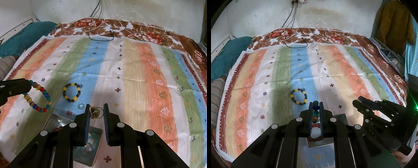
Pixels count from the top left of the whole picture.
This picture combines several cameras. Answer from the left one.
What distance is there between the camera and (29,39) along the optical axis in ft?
1.87

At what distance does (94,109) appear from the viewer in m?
0.12

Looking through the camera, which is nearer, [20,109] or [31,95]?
[20,109]

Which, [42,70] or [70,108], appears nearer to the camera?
[70,108]

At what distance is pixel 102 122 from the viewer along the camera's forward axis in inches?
10.36

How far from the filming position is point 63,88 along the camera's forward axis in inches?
13.47

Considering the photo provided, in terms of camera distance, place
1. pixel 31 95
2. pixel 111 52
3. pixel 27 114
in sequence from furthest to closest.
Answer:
pixel 111 52 → pixel 31 95 → pixel 27 114

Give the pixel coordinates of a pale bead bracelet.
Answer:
(88, 147)

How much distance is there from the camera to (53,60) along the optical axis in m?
0.47

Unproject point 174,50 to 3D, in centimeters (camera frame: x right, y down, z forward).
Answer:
(58.9, -27.7, 58.5)

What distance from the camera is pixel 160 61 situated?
1.557 ft

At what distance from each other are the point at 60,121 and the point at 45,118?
0.07 m

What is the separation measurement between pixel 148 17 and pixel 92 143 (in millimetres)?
1045

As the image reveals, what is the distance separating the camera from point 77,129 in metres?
0.07

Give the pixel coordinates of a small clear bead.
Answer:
(81, 106)

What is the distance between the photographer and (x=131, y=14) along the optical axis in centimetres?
71.1

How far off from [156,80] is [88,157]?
1.273 ft

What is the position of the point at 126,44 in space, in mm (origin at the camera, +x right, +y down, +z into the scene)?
(152, -253, 568)

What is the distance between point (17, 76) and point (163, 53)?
93.7 cm

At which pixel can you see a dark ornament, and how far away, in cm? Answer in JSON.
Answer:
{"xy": [95, 112], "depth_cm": 11.9}
